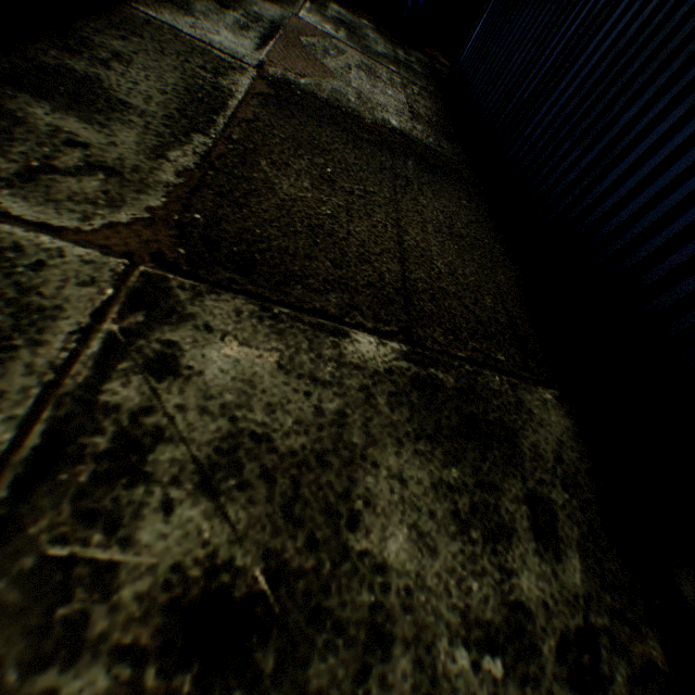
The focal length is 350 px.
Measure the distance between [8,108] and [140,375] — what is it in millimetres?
2664

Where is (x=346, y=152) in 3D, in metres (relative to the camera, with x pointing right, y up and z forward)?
(-0.01, 2.70, 4.82)

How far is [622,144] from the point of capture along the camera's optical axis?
3973 millimetres

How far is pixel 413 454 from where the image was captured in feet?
7.87

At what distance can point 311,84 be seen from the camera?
5812mm

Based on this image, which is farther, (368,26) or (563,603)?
(368,26)

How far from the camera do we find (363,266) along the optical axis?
3.43 metres

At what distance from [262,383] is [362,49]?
10111mm

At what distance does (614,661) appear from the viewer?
6.95ft

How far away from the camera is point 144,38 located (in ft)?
14.3

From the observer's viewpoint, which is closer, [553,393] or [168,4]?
[553,393]

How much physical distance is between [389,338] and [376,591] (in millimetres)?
1797

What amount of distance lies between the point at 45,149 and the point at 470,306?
3.98m

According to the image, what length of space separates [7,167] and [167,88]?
2236 mm

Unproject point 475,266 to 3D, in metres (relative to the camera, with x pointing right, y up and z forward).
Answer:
(1.61, 1.02, 4.38)

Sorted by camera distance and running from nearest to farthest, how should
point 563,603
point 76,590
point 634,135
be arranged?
point 76,590 → point 563,603 → point 634,135

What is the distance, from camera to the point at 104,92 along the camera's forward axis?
11.1 ft

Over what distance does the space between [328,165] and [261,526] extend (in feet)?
13.5

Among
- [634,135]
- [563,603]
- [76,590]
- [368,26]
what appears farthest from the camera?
[368,26]

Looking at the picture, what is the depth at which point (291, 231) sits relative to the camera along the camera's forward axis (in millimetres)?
3291

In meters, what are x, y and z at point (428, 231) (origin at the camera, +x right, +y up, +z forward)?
(1.03, 1.47, 4.42)

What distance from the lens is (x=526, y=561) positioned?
227 centimetres
